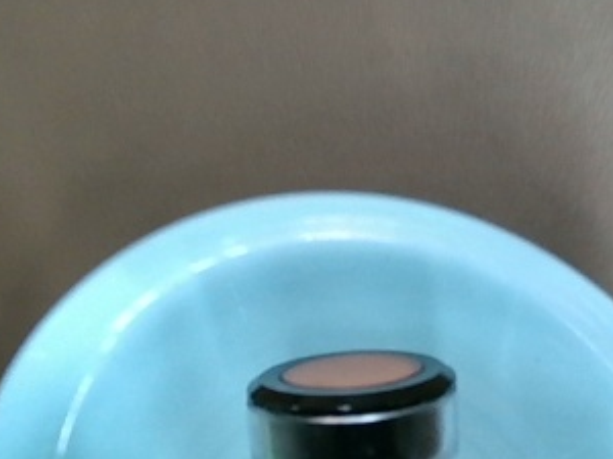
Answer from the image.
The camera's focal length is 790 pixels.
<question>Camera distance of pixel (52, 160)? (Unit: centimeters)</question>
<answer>20.9 centimeters</answer>
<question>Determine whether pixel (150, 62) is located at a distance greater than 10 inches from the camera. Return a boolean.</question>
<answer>False</answer>
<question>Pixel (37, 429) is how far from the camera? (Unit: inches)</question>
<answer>7.8 inches</answer>
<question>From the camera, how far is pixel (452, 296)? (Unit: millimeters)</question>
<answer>175 millimeters</answer>
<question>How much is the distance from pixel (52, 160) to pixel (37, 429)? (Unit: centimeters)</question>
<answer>6.6 centimeters</answer>
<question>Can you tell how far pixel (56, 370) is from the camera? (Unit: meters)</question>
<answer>0.195 meters</answer>
